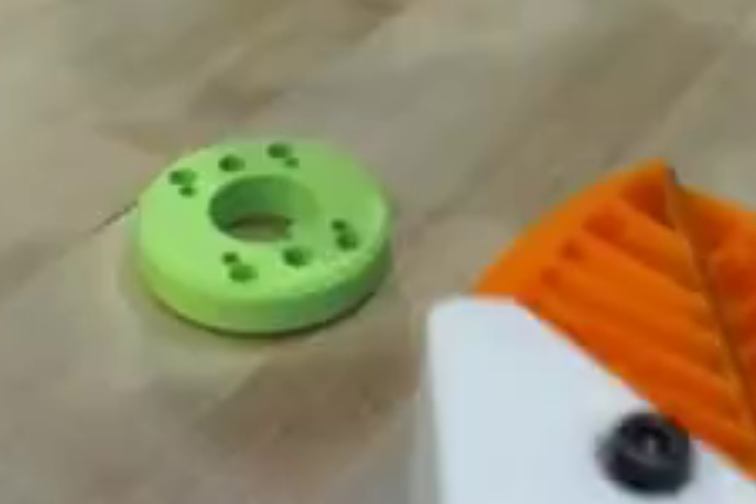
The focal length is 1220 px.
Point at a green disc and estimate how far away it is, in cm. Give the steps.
Pixel: (263, 223)
Endpoints: (136, 236), (388, 236)
Size in the image = 388 - 136 = 252 px
Real size ~ 8.6 cm
Distance from the camera = focal length * real size / size in the image = 1220 * 8.6 / 252 = 41.6 cm
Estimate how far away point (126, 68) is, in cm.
53.7
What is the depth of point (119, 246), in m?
0.440
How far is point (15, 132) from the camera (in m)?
0.497
